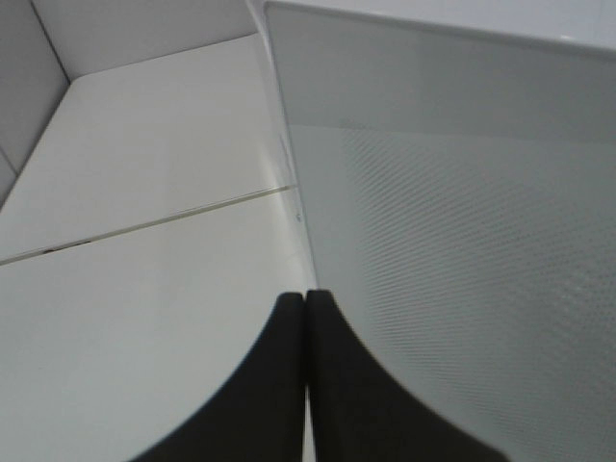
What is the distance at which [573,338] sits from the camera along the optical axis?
0.158 metres

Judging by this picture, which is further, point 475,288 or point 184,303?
point 184,303

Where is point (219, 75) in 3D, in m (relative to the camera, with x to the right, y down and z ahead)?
(-0.162, -0.253, 0.898)

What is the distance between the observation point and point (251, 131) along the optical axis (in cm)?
68.6

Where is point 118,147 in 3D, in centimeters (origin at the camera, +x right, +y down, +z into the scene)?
(-28.6, -9.5, 72.9)

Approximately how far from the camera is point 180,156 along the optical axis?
66.8 centimetres

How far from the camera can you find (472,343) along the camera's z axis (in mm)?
207

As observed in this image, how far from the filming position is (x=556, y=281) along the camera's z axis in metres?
0.153

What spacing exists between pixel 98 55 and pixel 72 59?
4.9 centimetres

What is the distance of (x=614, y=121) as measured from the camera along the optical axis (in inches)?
4.49

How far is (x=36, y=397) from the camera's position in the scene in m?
0.382

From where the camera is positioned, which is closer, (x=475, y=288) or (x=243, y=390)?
(x=243, y=390)

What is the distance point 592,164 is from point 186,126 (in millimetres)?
684

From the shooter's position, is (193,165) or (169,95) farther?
(169,95)

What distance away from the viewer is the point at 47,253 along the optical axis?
0.549 m

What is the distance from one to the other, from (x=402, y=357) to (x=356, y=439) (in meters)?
0.221

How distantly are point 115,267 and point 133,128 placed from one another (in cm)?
34.4
